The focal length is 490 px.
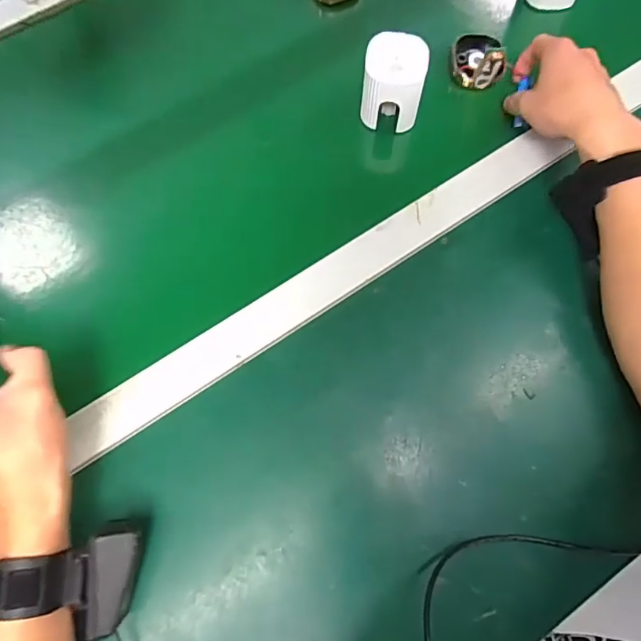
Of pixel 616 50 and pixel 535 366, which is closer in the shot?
pixel 535 366

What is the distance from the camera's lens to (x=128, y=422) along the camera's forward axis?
1.289ft

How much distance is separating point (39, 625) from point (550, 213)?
495mm

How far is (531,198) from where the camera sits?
44.9 centimetres

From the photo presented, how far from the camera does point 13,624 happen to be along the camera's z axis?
0.297 metres

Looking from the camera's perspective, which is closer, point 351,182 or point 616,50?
point 351,182

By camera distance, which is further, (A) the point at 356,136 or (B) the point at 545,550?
(A) the point at 356,136

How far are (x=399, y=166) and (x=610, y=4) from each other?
474mm

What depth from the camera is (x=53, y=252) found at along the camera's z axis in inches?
18.13

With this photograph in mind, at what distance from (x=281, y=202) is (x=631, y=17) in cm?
58.1

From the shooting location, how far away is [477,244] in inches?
17.34

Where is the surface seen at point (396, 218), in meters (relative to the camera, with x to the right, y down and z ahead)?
(0.072, -0.094, 0.463)

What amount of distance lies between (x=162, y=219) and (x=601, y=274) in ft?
1.318

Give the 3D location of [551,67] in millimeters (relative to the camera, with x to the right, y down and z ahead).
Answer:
(196, -212, 421)

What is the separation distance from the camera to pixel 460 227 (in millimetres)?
449

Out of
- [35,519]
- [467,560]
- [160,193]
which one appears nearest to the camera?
[35,519]

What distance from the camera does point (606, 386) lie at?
392 mm

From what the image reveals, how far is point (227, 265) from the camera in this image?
0.521m

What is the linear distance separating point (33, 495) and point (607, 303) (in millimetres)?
439

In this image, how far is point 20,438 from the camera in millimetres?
313

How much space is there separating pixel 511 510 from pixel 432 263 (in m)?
0.215

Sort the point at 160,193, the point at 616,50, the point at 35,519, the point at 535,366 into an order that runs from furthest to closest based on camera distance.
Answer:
the point at 616,50, the point at 160,193, the point at 535,366, the point at 35,519

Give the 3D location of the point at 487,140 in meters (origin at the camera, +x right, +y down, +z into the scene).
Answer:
(0.169, -0.180, 0.500)
